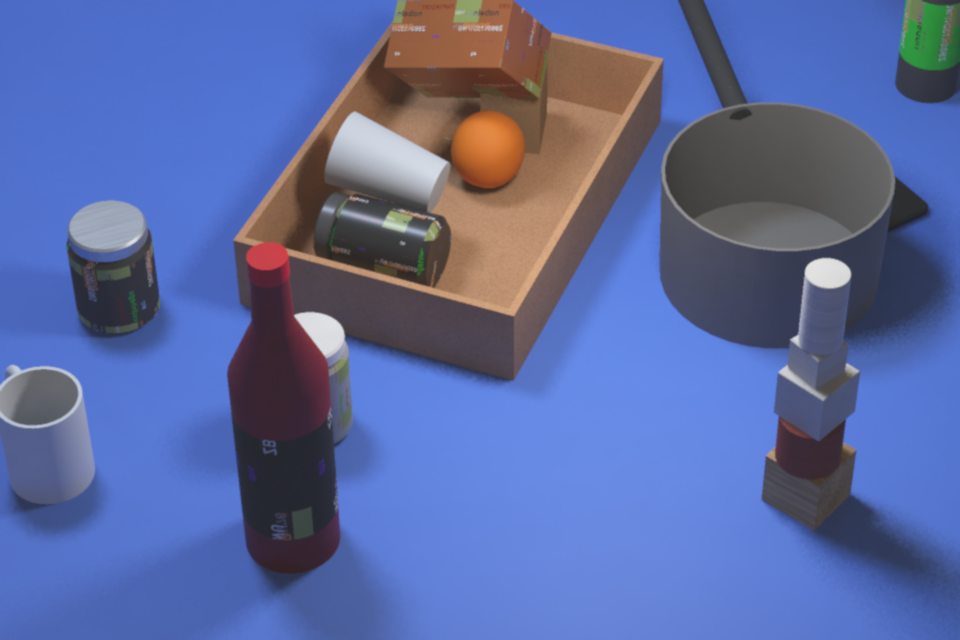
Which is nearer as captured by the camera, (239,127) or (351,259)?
(351,259)

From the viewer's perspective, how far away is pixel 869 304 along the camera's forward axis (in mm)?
2149

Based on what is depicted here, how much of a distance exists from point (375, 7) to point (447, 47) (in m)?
0.289

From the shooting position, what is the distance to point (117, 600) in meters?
1.918

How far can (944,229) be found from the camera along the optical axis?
2.231 m

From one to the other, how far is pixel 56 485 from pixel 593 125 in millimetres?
659

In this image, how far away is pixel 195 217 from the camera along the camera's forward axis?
225.3 centimetres

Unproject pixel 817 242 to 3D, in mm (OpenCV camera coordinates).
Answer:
(304, -70, 2213)

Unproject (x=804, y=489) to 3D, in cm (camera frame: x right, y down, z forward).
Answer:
(25.7, 13.4, 194.4)

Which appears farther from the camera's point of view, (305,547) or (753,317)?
(753,317)

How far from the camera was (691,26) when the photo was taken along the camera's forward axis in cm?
224.7

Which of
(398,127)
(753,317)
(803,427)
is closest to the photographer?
(803,427)

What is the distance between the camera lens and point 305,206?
7.332 feet

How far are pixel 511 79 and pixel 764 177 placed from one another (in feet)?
0.812

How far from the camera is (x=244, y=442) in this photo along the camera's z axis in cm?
185.1

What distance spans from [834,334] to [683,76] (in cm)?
61.0

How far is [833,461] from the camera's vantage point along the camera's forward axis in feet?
6.331
